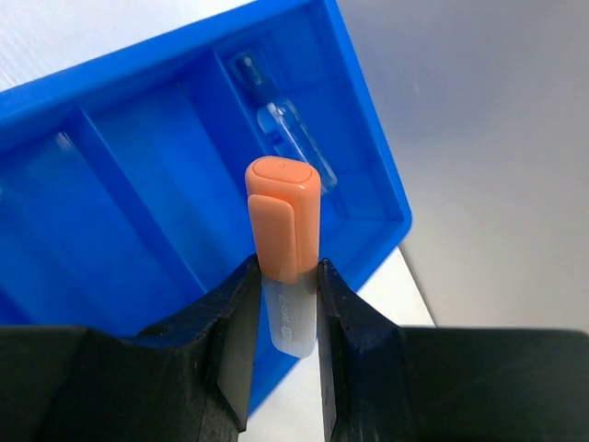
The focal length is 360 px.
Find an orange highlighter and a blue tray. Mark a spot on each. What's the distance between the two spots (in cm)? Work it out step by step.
Orange highlighter: at (282, 186), depth ~ 11.2 cm
Blue tray: at (127, 147), depth ~ 23.4 cm
Gap across the image ~ 11.4 cm
Depth gap = 23.4 - 11.2 = 12.2 cm
Straight-line distance = sqrt(gap across the image**2 + depth gap**2) = sqrt(11.4**2 + 12.2**2) = 16.7 cm
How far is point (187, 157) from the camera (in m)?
0.261
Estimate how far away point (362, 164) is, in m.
0.294
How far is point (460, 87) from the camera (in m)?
0.261
